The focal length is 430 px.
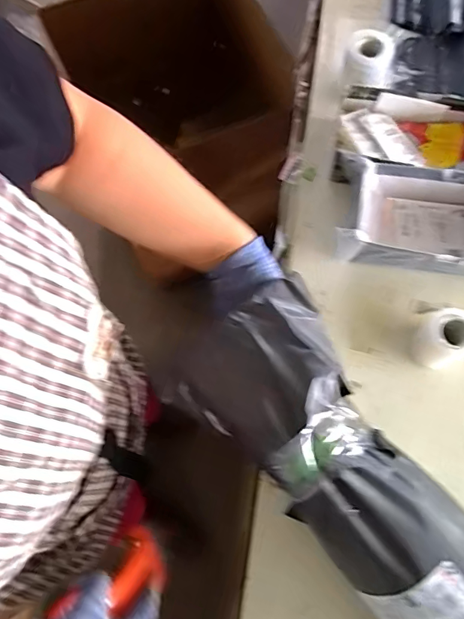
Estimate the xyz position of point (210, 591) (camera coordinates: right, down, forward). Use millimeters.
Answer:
(-56, 756, 1107)

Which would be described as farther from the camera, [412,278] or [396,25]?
[396,25]

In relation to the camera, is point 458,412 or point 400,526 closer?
point 400,526

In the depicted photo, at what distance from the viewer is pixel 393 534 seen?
32.6 cm

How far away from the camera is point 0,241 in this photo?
228 mm

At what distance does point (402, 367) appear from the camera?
50.6 cm

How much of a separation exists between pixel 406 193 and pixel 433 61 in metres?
0.208

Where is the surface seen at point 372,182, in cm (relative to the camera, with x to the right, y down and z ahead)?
(17.3, -15.2, 54.0)

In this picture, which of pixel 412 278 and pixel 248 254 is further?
pixel 412 278

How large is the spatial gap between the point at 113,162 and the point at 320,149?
0.318 metres

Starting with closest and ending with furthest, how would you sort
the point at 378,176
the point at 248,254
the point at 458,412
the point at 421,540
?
the point at 421,540
the point at 248,254
the point at 458,412
the point at 378,176

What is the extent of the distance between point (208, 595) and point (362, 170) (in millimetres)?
1111

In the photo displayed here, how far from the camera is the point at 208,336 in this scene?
0.402 m

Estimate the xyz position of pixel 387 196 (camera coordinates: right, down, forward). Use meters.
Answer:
(0.198, -0.141, 0.558)

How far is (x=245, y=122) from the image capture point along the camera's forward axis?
0.994 meters

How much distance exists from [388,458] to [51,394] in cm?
27.4

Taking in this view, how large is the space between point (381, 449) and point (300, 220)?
0.322m

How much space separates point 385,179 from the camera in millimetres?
540

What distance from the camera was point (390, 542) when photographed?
0.326 metres

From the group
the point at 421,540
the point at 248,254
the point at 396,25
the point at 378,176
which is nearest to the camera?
the point at 421,540

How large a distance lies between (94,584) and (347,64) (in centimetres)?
68.4

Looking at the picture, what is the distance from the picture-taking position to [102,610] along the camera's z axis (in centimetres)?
38.3

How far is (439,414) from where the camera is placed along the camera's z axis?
489mm
